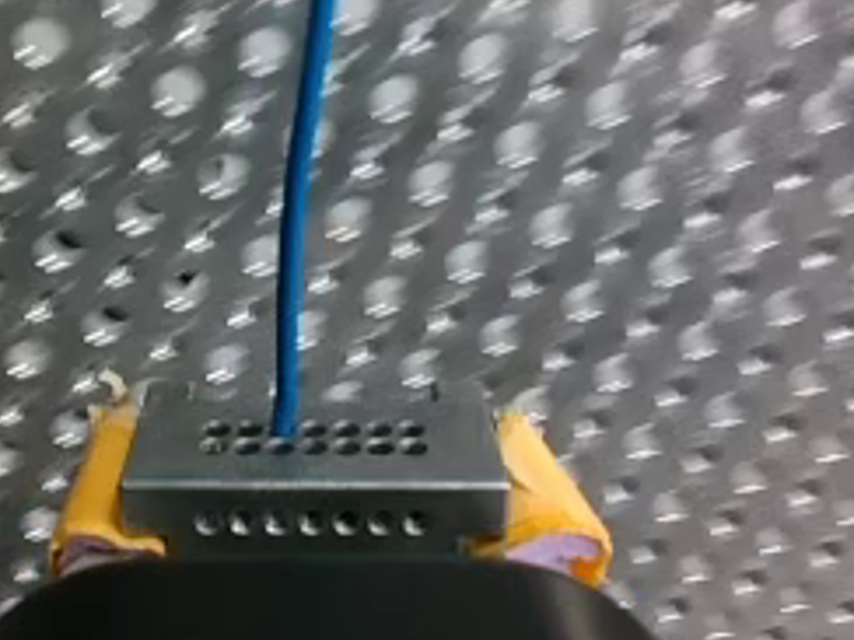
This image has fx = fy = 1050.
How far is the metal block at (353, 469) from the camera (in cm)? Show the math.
Physical span ≈ 3.9 cm
Edge pixels: (127, 472), (501, 468)
Apparent span = √((501 - 127)² + (472 - 468)²) = 374 px
Distance = focal length · physical span / apparent span = 1050 · 3.9 / 374 = 10.9 cm
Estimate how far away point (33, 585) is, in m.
0.262
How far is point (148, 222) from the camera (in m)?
0.226
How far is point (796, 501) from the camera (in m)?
0.256
